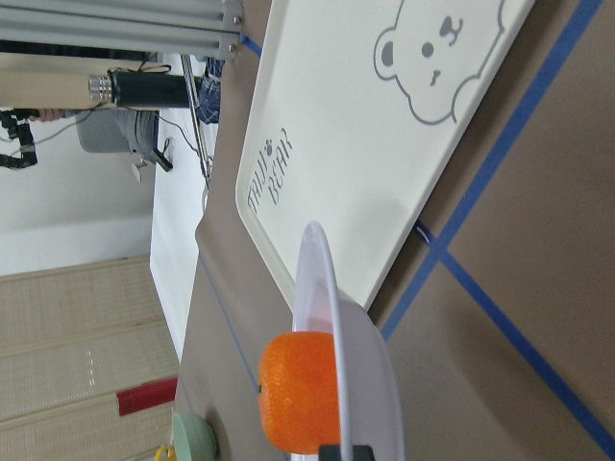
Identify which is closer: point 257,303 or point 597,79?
point 597,79

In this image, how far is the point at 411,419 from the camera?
1.132 ft

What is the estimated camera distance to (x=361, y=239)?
1.209 ft

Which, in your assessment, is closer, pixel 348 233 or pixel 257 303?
pixel 348 233

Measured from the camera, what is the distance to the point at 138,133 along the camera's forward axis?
1.425m

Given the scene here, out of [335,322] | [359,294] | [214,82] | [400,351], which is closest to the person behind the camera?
[335,322]

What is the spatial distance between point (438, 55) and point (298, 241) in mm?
239

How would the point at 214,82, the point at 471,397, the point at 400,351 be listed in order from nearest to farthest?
the point at 471,397, the point at 400,351, the point at 214,82

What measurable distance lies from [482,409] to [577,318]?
9.5 cm

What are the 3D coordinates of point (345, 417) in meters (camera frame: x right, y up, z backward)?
(0.013, -0.066, -0.156)

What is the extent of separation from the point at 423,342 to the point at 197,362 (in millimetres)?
651

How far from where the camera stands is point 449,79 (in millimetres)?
276

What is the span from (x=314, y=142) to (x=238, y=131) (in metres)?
0.185

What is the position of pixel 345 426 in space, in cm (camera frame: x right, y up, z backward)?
(1.3, -6.8, -15.3)

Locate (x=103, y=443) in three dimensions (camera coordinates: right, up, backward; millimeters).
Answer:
(-829, -865, -1788)

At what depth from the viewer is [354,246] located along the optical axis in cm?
37.9

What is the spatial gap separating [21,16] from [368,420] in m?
0.469

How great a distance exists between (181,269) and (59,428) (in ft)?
3.488

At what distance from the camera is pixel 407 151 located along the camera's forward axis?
313mm

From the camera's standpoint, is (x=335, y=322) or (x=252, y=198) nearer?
(x=335, y=322)

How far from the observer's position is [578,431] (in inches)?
9.13

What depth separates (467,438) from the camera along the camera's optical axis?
29.9 cm

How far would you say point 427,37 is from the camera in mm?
287
